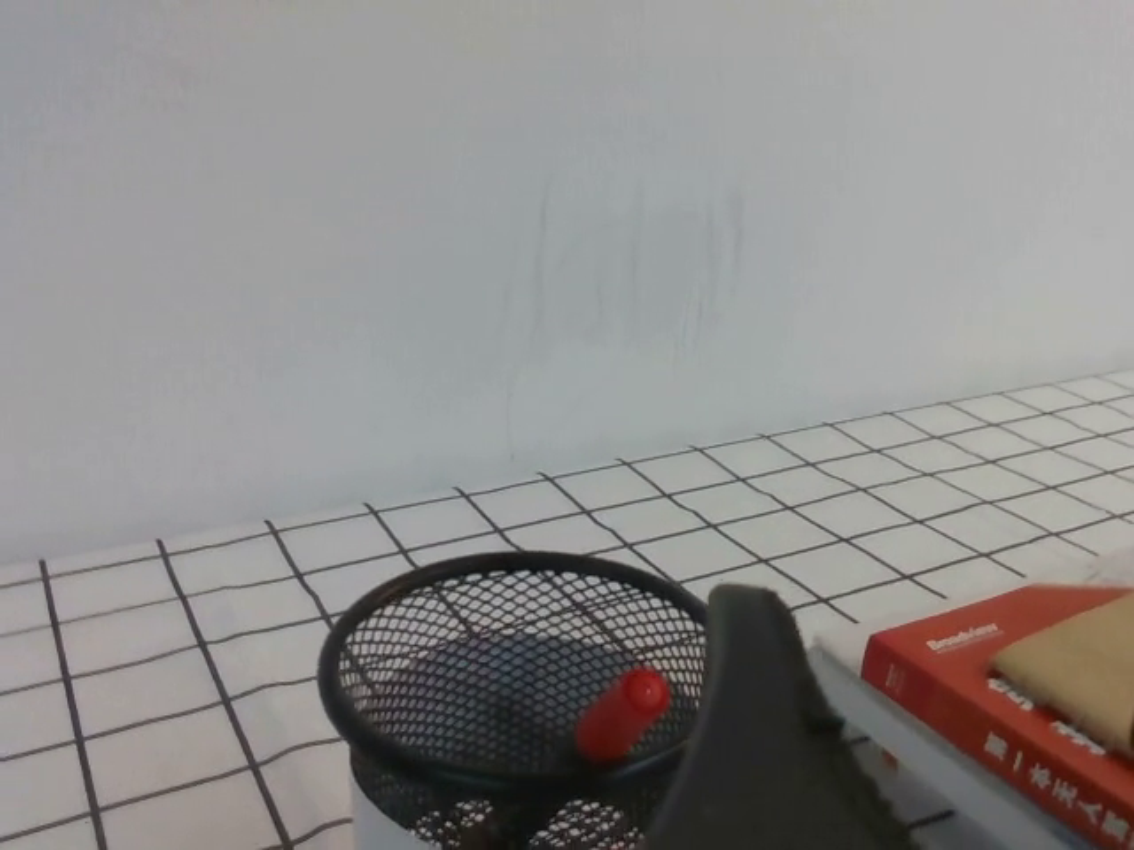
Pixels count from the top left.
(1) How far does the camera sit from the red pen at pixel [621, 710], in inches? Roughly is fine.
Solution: Around 8 in.
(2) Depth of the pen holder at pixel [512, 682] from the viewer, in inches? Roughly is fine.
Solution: 11 in or so.
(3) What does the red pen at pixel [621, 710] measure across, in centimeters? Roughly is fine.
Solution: Close to 1 cm.
